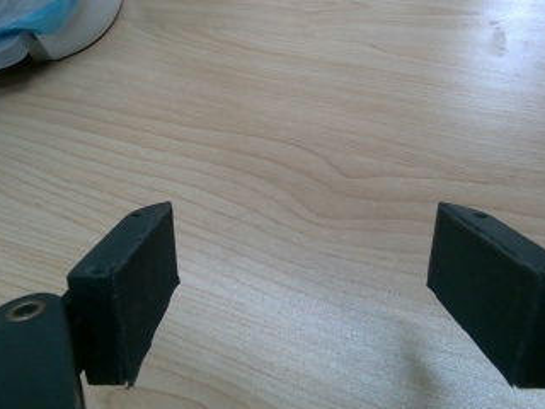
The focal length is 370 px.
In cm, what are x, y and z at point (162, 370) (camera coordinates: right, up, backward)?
(-3.9, -5.9, -13.0)

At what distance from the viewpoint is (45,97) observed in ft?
0.828

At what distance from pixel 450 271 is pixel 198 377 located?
0.292 feet

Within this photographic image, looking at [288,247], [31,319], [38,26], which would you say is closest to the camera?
[31,319]

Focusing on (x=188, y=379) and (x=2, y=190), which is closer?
(x=188, y=379)

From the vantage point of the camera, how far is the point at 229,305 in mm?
142

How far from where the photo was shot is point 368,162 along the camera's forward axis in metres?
0.175

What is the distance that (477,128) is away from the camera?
179 mm

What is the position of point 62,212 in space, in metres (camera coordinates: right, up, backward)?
(-0.105, -0.004, -0.184)

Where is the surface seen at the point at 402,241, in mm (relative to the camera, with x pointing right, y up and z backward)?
(52, -15, -148)

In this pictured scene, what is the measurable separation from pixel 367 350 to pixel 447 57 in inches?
6.99

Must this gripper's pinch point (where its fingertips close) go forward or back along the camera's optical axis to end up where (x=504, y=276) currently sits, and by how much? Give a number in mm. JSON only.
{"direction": "back", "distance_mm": 40}

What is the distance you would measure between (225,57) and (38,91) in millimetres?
136

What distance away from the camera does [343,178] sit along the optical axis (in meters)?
0.172

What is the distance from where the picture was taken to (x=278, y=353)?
0.421 ft

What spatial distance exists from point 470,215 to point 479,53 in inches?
6.73

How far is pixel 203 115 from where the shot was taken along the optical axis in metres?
0.215

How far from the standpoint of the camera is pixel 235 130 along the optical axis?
0.203m

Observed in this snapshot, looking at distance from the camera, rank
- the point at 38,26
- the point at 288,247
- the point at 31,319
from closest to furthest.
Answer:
the point at 31,319, the point at 288,247, the point at 38,26

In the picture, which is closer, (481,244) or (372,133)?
(481,244)

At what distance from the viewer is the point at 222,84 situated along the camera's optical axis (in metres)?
0.231

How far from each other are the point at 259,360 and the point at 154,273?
62 mm

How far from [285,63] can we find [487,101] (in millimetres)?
118

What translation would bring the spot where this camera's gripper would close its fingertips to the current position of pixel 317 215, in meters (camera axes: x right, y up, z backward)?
(0.011, 0.002, -0.049)

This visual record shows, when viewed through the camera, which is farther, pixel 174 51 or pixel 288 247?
pixel 174 51

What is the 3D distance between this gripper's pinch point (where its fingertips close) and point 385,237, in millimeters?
53

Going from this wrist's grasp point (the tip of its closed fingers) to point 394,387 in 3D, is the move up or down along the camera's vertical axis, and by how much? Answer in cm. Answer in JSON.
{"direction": "down", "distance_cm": 5.2}
